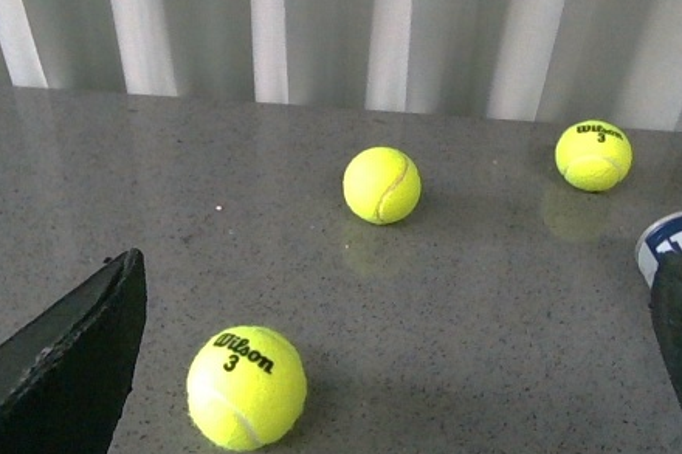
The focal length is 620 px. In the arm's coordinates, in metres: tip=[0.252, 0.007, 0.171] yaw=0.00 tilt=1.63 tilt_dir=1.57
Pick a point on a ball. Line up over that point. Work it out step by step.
Ball: pixel (245, 389)
Where the gripper would land: below the image
Error right in the image ≈ -0.052 m
Error up in the image ≈ 0.154 m
Image right, in the arm's axes = (cos(yaw), sin(yaw)) = (cos(0.00), sin(0.00)) = (1.000, 0.000)
Image up, in the arm's axes = (-sin(yaw), cos(yaw)) = (0.000, 1.000)
Move = error right · image right + error up · image up = -0.052 · (1.000, 0.000) + 0.154 · (0.000, 1.000) = (-0.052, 0.154) m
Target = tip + move = (0.252, 0.007) + (-0.052, 0.154) = (0.200, 0.161) m
Length of the move = √((-0.052)² + 0.154²) = 0.163 m
Already lined up (within 0.02 m)? 0.163 ≥ 0.02, so no
